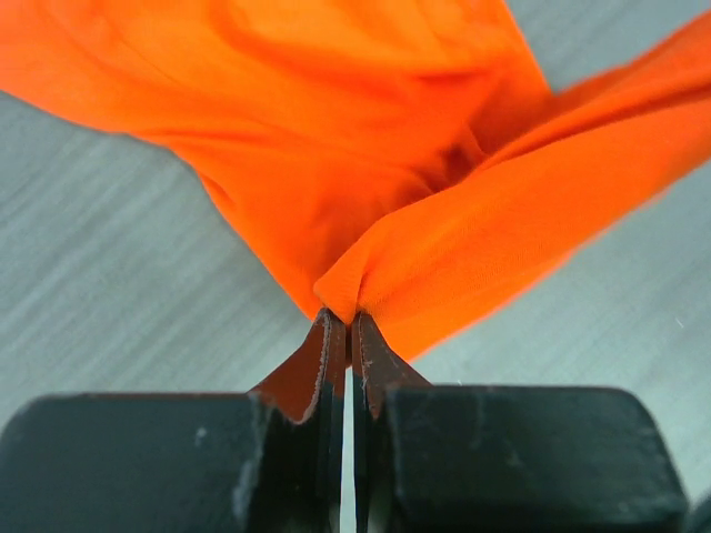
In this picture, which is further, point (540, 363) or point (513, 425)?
point (540, 363)

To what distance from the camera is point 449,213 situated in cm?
14.9

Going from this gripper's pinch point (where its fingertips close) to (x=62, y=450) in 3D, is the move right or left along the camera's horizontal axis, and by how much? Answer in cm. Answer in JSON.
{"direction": "left", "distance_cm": 1.8}

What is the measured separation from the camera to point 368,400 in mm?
73

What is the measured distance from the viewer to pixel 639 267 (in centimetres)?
26.5

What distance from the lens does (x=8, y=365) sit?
24.1cm

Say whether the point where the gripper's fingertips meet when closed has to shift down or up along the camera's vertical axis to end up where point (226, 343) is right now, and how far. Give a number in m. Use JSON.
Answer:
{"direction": "down", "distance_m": 0.025}

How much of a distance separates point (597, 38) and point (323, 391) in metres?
0.27

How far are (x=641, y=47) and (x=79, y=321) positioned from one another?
0.36 m

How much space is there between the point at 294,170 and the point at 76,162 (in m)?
0.12

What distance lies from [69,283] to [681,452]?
0.39 meters

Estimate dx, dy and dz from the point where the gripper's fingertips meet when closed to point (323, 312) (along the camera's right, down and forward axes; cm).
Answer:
(-0.7, -0.4, -0.7)

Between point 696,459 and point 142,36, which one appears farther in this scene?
point 696,459

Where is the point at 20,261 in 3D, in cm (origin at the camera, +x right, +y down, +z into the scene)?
(-18.4, -0.4, 23.6)

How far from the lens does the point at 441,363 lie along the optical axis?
262mm

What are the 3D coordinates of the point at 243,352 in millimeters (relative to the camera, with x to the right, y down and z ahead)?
(-65, 48, 251)

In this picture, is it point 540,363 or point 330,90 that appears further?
point 540,363

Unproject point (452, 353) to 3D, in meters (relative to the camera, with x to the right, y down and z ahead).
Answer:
(0.058, 0.051, 0.261)

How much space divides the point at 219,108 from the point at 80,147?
0.08 metres

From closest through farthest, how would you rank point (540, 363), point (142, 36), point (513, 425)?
1. point (513, 425)
2. point (142, 36)
3. point (540, 363)

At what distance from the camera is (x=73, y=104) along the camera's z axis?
227 mm

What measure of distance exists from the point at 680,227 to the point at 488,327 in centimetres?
13.4

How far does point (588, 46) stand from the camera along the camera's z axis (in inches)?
9.80

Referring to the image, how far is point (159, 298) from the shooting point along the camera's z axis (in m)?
0.24

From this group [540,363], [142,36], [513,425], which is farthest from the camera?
[540,363]

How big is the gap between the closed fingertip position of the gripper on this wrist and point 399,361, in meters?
0.05

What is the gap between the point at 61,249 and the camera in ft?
0.78
